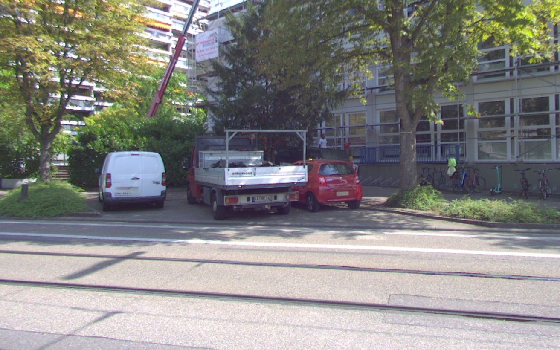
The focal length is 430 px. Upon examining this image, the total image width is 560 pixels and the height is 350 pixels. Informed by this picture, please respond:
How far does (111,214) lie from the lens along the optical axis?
39.5 ft

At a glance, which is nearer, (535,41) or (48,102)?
(535,41)

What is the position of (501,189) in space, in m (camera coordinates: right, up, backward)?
(9.20, -0.59, -17.11)

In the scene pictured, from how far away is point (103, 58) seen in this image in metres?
15.4

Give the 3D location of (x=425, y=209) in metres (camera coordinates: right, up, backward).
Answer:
(3.88, -0.89, -11.13)

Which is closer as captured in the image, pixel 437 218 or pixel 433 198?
pixel 437 218

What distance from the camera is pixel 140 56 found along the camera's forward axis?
15955 mm

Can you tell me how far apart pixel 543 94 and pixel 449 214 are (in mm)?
11629

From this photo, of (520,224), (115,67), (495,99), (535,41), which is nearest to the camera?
(520,224)

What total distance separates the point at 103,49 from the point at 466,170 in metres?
14.1

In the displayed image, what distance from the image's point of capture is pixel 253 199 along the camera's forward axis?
10.6 m

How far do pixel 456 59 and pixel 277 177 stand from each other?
19.6 feet

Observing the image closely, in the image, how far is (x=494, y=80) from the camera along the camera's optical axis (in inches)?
744

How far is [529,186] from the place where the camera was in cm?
1575

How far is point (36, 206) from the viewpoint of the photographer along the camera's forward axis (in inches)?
490

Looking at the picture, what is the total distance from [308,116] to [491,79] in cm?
943

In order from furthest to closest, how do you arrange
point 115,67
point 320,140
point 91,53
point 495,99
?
point 320,140, point 495,99, point 115,67, point 91,53

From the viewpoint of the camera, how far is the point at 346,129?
2817cm

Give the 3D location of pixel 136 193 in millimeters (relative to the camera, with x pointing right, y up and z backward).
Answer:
(-4190, -513, -12911)

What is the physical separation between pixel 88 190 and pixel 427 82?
51.2 feet

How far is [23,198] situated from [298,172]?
815 centimetres

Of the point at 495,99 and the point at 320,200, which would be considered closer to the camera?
the point at 320,200

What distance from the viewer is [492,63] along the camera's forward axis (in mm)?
19282
